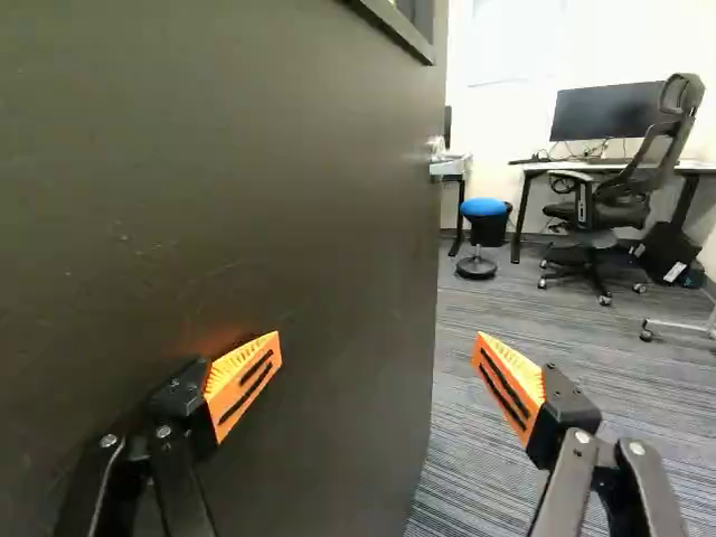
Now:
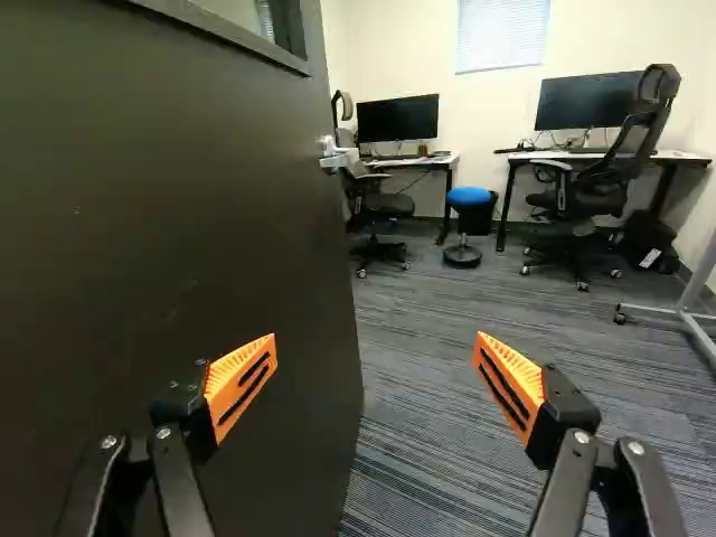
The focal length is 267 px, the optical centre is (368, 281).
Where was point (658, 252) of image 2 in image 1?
[683, 265]
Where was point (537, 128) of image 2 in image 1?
[552, 139]
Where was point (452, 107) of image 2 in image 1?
[465, 120]
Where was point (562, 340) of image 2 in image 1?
[585, 358]
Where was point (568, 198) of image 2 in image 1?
[589, 209]
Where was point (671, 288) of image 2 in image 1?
[699, 303]
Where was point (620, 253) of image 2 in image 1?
[642, 266]
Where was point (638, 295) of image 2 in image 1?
[664, 311]
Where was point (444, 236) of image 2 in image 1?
[457, 248]
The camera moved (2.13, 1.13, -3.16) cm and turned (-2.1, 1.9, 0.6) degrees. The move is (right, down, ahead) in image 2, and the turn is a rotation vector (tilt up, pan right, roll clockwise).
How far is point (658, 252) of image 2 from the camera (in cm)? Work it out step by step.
Match in image 1: (683, 265)
Lens distortion: too large to triangulate
Depth by eye ~ 182.9 cm
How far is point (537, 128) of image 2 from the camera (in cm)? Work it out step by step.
Match in image 1: (552, 139)
Lens distortion: small
With the camera's turn undone = (552, 139) rotated by (2.1, -1.9, -0.6) degrees = (541, 128)
Parallax in x = 541 - 537 = 4 px, too small to triangulate
Depth by eye ~ 212.4 cm
